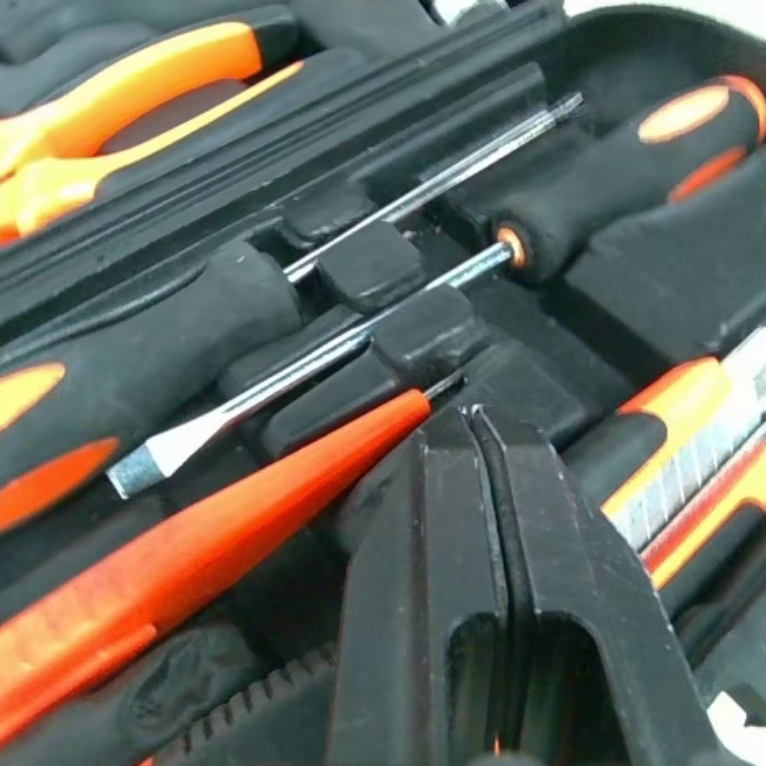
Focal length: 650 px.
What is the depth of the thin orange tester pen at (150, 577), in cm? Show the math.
Actual span: about 1.5 cm
Opposite edges: (127, 543), (180, 622)
Span in pixels = sqrt((180 - 127)^2 + (622 - 543)^2) = 95 px
Distance from the camera = focal length * actual span / span in pixels = 650 * 1.5 / 95 = 10.3 cm
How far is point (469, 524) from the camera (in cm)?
6.6
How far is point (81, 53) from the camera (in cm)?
17.0
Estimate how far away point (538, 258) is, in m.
0.14
